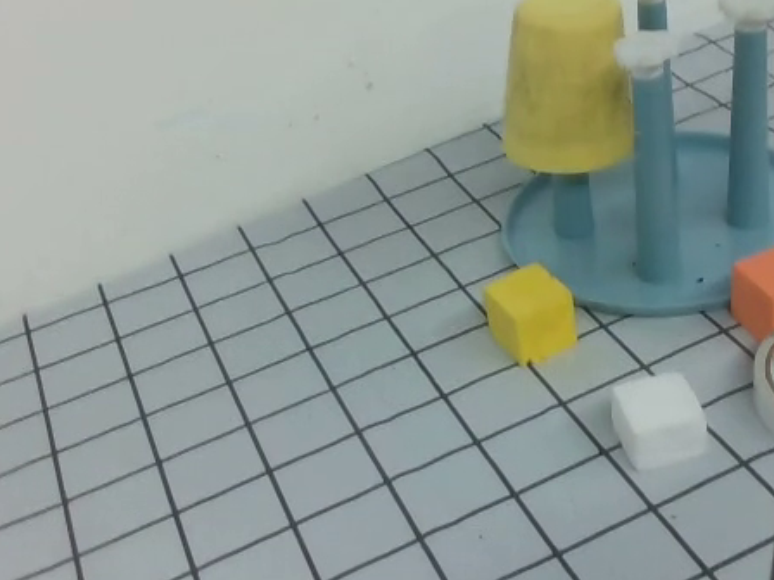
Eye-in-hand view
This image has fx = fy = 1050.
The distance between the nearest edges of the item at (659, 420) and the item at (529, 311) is 6.7 centimeters.
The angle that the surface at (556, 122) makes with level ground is 84°.
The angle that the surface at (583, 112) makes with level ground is 85°.
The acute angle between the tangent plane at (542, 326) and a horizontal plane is 86°.
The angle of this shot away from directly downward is 55°.
